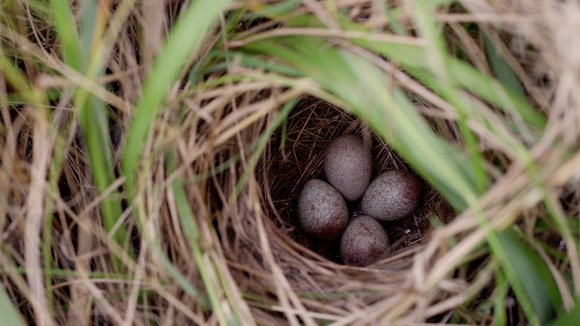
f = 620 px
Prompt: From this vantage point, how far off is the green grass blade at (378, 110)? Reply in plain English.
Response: I'd estimate 7.0 inches.

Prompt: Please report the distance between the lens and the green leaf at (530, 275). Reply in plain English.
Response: Looks like 6.9 inches.

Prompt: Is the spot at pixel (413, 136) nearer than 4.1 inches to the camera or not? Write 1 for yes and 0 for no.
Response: 0

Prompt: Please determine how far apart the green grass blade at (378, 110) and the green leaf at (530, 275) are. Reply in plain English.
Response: I get 2.5 inches.

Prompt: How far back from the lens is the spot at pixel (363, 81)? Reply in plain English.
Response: Estimated at 7.0 inches.

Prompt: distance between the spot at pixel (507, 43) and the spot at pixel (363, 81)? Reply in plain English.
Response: The distance is about 1.9 inches.

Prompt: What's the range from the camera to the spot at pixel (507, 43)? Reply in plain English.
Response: I'd say 7.5 inches.

